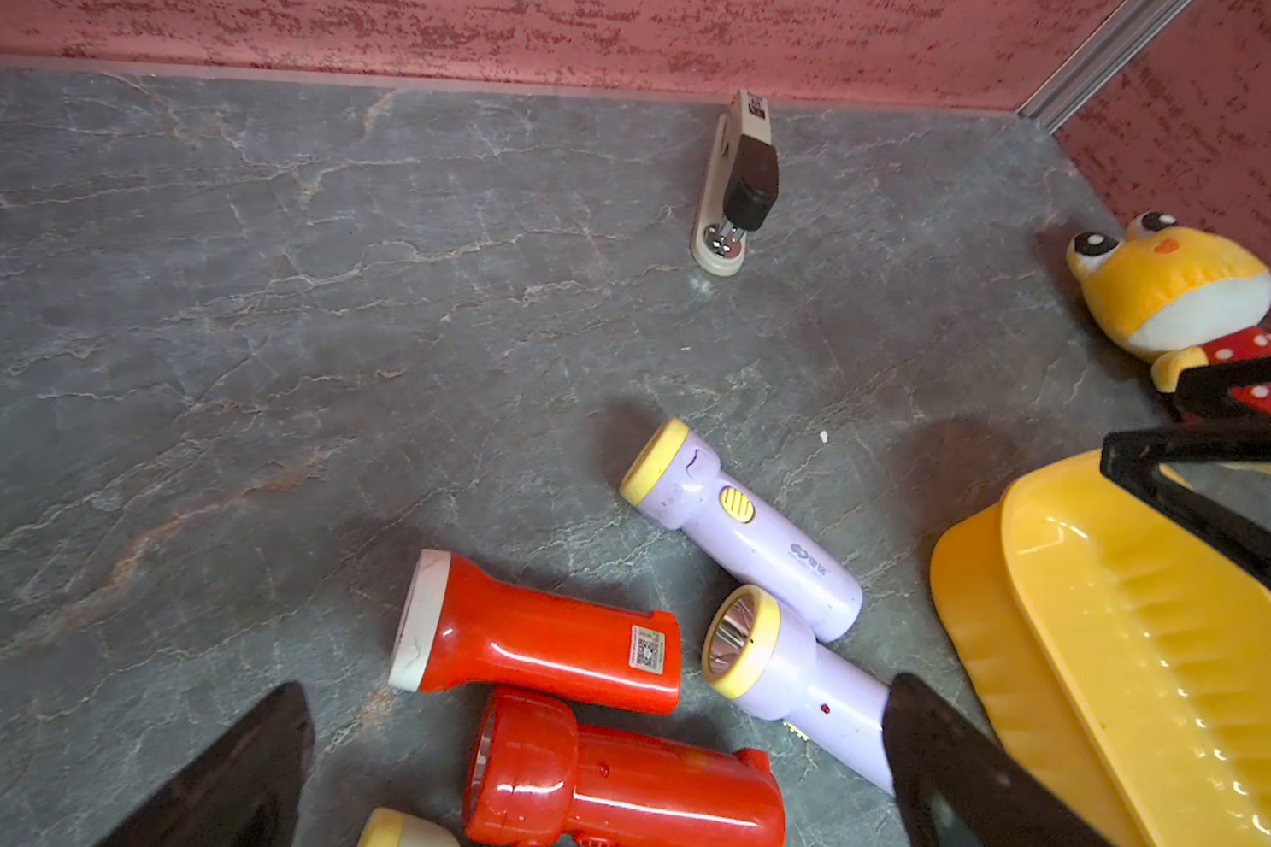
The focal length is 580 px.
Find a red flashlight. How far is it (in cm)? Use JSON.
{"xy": [480, 632], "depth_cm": 21.6}
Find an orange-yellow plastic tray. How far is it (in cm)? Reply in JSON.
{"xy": [1159, 692], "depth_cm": 33.0}
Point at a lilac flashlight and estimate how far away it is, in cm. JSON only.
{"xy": [766, 664], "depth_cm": 23.6}
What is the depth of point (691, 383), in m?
0.34
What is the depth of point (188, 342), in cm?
27.6
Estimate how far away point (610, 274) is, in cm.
36.7
